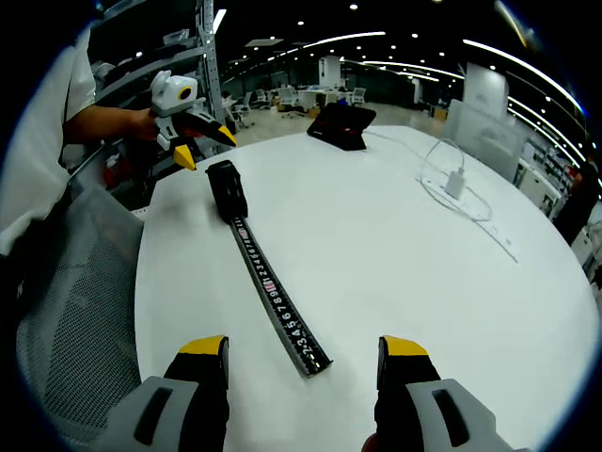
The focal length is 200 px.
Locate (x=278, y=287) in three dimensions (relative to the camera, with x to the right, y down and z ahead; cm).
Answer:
(-2.6, 5.0, 20.0)

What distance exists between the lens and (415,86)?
3.73m

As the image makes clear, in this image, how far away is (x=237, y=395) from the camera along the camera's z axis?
0.13 meters

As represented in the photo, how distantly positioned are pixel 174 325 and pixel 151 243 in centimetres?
17.1

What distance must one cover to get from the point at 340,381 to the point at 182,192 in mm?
445

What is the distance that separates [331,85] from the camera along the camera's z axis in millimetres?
4050

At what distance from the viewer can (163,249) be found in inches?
10.09

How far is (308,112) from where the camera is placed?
366.1 centimetres

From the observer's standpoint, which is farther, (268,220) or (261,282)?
(268,220)

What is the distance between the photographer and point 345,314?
0.617 ft

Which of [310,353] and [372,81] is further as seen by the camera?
[372,81]

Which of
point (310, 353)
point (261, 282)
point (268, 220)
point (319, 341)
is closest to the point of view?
point (310, 353)

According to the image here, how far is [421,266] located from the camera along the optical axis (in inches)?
8.84

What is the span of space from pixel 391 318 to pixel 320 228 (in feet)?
0.50

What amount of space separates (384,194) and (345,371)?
11.66 inches

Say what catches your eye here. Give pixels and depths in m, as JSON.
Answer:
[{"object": "case", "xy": [226, 186], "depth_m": 0.263}, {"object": "tablet", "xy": [344, 124], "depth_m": 0.514}, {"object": "blade", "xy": [278, 305], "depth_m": 0.185}]

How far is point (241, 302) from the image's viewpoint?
19.9 cm

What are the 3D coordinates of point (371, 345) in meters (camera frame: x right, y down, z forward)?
(0.064, 0.101, 0.164)
